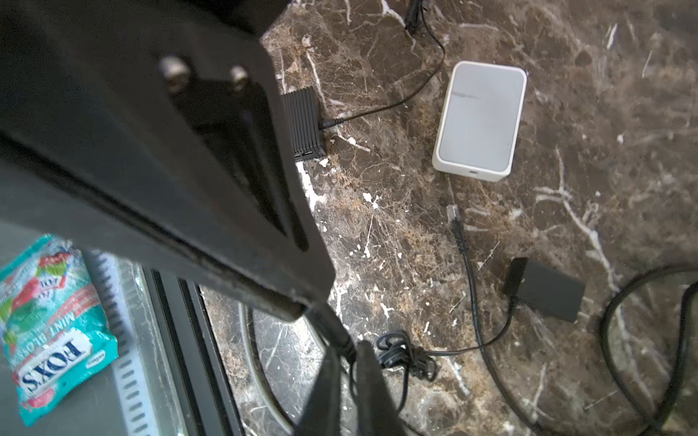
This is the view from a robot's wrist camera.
From the image, the width of the small black adapter at (544, 288) is estimated at 0.036 meters.
The photo places the small black adapter at (544, 288) at a depth of 0.215 meters.
